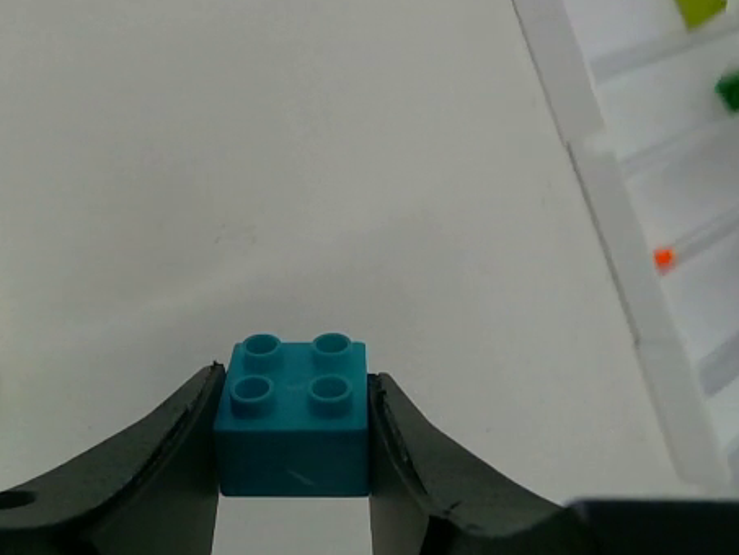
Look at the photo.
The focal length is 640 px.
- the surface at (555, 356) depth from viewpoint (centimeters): 48.4
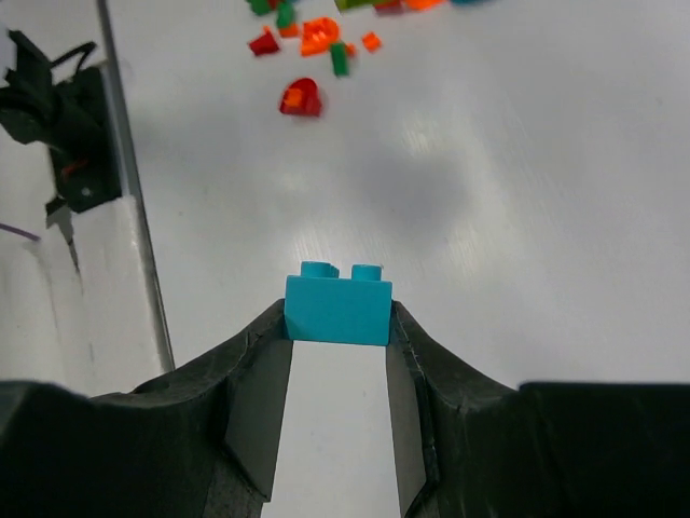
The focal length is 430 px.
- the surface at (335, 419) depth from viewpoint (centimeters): 40.8
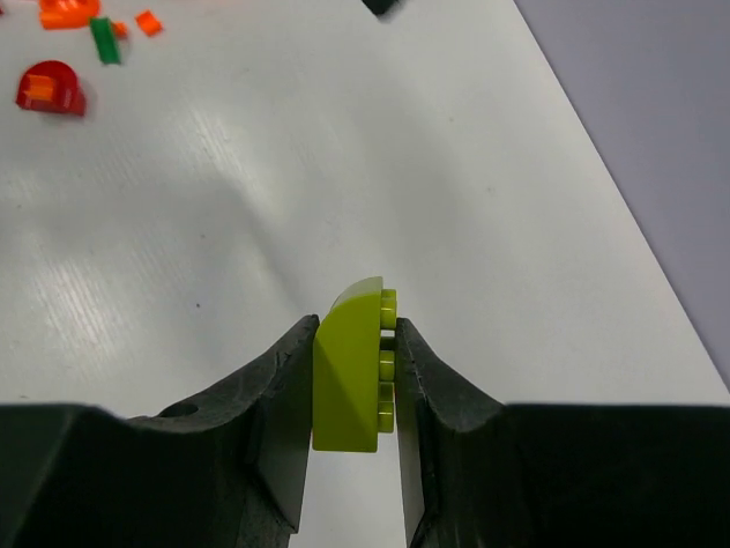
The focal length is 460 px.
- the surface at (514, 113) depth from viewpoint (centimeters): 48.0
